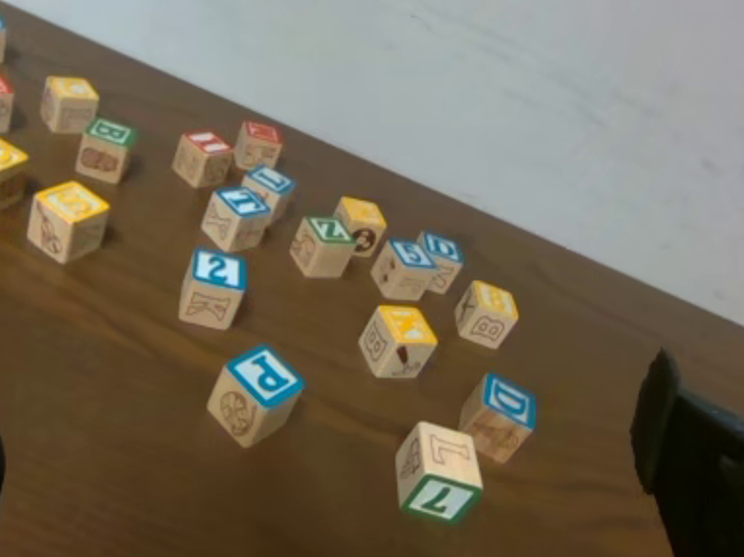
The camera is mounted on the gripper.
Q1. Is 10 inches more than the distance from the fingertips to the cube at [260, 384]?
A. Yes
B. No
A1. A

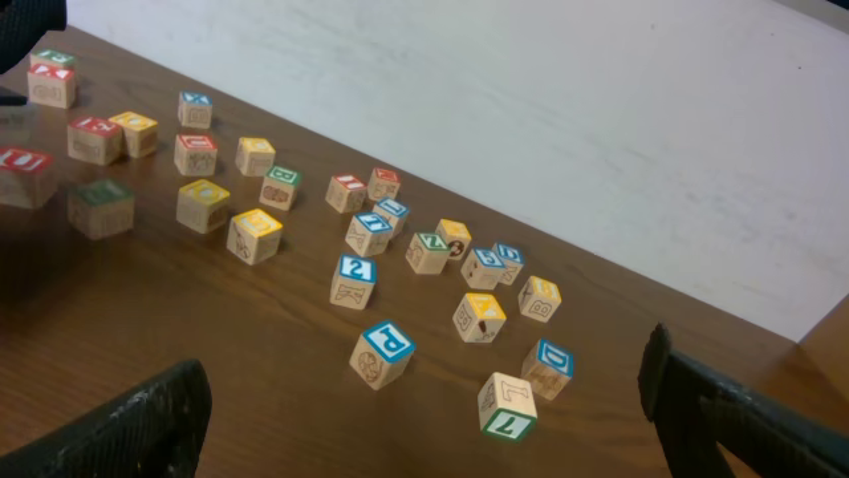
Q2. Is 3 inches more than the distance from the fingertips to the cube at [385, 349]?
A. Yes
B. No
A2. B

